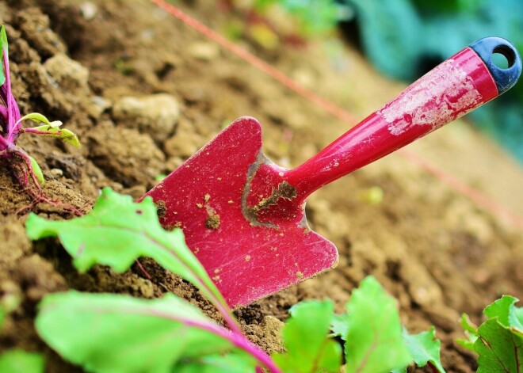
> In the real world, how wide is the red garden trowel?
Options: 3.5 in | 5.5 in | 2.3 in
3.5 in
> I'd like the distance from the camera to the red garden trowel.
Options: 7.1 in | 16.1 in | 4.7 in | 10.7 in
16.1 in
